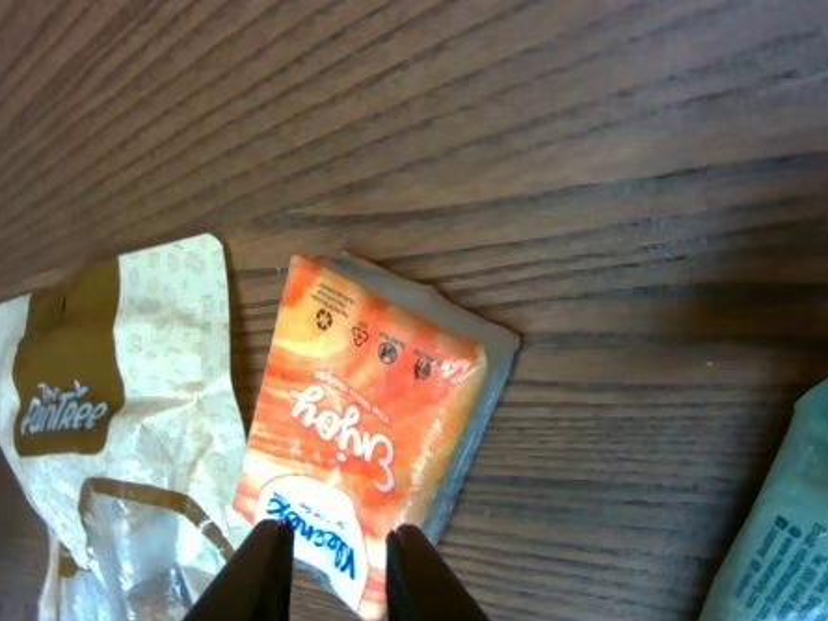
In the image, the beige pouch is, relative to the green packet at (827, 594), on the left.
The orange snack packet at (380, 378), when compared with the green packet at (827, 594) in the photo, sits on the left.
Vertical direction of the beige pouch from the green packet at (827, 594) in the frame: up
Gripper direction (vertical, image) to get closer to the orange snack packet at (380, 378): up.
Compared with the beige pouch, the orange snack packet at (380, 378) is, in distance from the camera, closer.
